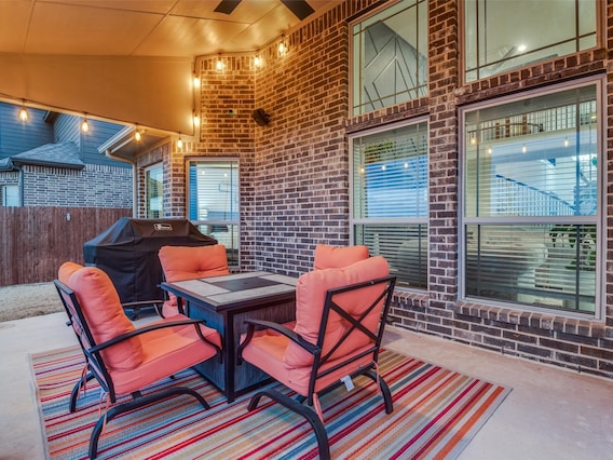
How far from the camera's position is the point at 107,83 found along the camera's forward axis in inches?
191

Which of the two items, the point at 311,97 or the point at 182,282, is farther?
the point at 311,97

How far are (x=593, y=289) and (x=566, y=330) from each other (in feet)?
1.36

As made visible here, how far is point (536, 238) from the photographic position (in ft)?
10.1

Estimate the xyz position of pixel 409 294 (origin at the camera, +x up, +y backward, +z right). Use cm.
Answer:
(-73, -387, 118)

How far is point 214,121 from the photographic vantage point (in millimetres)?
5728

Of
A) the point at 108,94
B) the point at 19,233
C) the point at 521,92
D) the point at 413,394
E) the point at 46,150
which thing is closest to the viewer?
the point at 413,394

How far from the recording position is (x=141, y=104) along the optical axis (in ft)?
17.1

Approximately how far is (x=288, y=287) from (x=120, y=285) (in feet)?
8.51

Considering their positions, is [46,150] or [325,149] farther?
[46,150]

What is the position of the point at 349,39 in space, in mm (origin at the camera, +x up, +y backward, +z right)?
(2478, -4446, 558)

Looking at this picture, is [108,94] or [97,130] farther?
[97,130]

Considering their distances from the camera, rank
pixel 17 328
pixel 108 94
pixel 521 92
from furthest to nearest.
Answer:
pixel 108 94 > pixel 17 328 > pixel 521 92

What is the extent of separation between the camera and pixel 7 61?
13.3 feet

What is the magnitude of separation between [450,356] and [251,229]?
12.2ft

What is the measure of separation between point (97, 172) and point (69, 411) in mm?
9427

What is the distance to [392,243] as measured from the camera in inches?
165

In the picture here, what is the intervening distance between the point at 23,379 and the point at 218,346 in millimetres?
1749

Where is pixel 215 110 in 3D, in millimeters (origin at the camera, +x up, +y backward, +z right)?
(1977, -5716, -1507)

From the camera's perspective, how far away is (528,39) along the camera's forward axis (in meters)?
3.12

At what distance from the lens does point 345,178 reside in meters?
4.49

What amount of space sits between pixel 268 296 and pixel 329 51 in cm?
355

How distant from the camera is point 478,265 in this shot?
344 centimetres
